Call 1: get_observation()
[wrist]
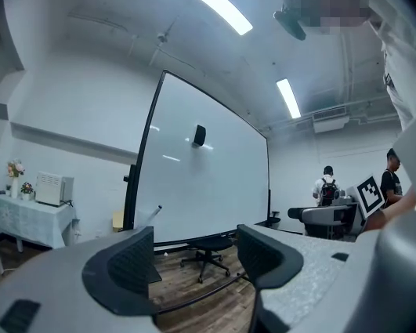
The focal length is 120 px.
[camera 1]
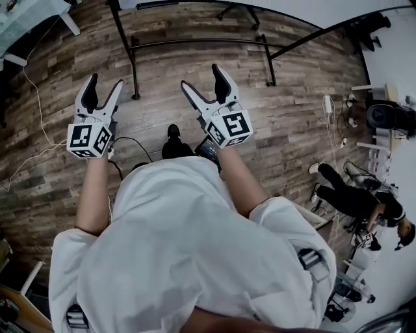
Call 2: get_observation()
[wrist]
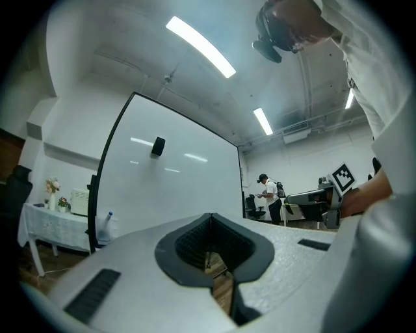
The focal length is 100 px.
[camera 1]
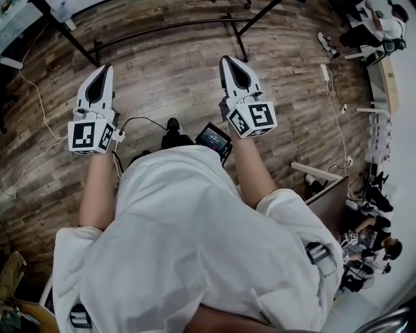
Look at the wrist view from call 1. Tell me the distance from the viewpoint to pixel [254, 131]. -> About 1.14 meters.
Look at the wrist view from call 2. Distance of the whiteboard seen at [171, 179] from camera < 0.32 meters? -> No.
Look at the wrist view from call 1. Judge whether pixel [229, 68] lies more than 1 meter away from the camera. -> Yes.
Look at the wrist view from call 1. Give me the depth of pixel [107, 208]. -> About 1.16 meters.
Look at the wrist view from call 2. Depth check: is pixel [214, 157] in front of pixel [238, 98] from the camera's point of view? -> Yes.
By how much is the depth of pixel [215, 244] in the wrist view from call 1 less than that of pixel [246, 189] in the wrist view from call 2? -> 2.56 meters.
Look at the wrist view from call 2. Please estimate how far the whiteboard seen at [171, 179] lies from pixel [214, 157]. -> About 0.49 meters.
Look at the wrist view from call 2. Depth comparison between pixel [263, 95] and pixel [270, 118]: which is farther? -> Pixel [270, 118].
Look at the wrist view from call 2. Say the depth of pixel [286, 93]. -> About 1.83 meters.
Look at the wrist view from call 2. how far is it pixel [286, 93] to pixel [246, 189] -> About 3.56 meters.
